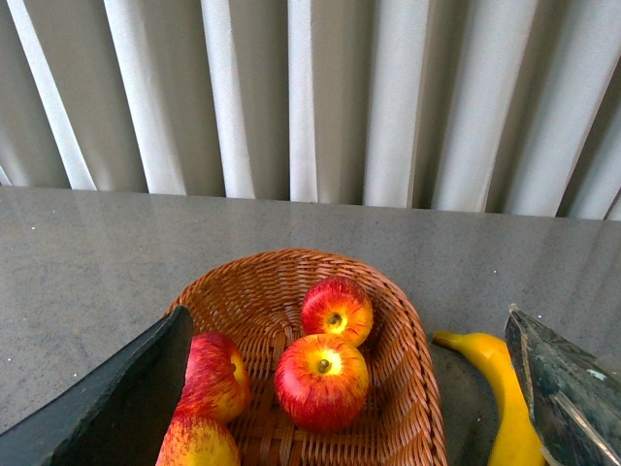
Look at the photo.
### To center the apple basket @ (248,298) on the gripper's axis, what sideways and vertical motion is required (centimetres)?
Go 7.5 cm left and 19.9 cm down.

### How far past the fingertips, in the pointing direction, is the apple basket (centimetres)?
Approximately 25.9 cm.

